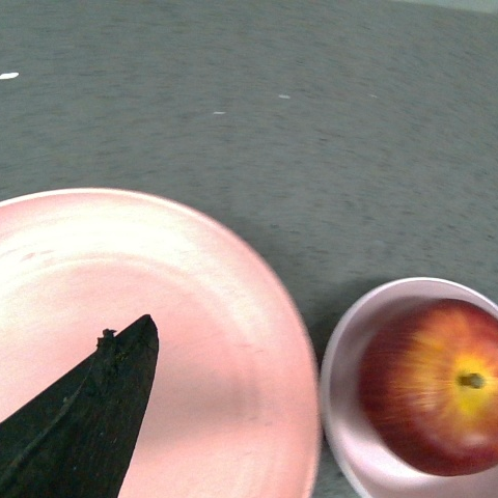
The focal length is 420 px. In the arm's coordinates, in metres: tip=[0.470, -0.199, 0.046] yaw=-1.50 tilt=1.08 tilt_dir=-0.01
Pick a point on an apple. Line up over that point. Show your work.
Apple: at (440, 384)
Going straight down, the gripper lands at: (262, 421)
Error right in the picture ≈ 0.067 m
Error up in the picture ≈ 0.008 m
Picture right, in the arm's axes = (cos(yaw), sin(yaw)) = (cos(-1.50), sin(-1.50)) = (0.071, -0.997)
Picture up, in the arm's axes = (-sin(yaw), cos(yaw)) = (0.997, 0.071)
Move = error right × picture right + error up × picture up = 0.067 × (0.071, -0.997) + 0.008 × (0.997, 0.071) = (0.013, -0.066) m
Goal = tip + move = (0.470, -0.199) + (0.013, -0.066) = (0.483, -0.265) m
Distance to move = √(0.013² + (-0.066)²) = 0.067 m
Already lined up (within 0.02 m)? 0.067 ≥ 0.02, so no
